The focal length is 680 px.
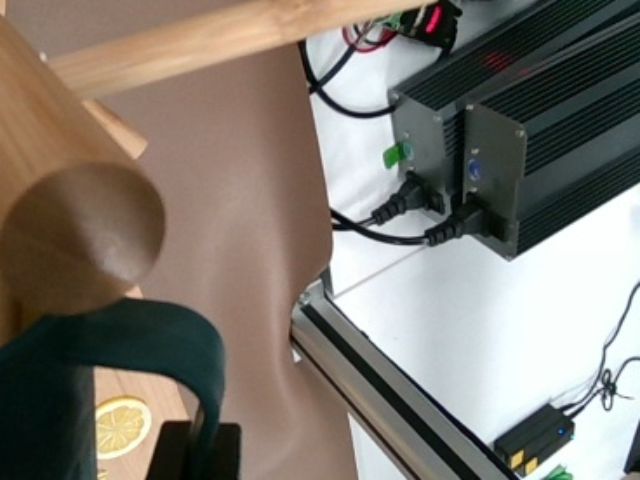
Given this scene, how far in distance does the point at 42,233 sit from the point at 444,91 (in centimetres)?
44.8

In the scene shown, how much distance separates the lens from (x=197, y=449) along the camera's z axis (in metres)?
0.14

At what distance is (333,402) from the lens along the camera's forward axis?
0.68 meters

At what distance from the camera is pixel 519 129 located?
448 millimetres

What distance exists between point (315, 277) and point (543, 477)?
2.596 ft

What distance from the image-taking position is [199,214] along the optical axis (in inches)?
18.20

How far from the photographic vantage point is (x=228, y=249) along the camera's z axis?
490 mm

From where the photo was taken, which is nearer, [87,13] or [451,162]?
[87,13]

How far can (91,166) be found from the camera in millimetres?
84

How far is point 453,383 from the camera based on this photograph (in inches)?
32.61

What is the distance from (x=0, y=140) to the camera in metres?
0.09

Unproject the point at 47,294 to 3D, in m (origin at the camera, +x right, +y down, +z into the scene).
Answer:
(-0.038, 0.008, 0.090)

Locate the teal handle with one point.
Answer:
(140, 338)

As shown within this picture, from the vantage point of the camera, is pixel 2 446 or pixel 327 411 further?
pixel 327 411

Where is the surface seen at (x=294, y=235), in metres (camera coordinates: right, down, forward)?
(-0.020, -0.003, 0.519)

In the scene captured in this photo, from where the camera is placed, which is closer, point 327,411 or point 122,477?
point 122,477

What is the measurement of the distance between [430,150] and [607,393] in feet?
2.53

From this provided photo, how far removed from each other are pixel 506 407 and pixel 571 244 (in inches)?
10.25
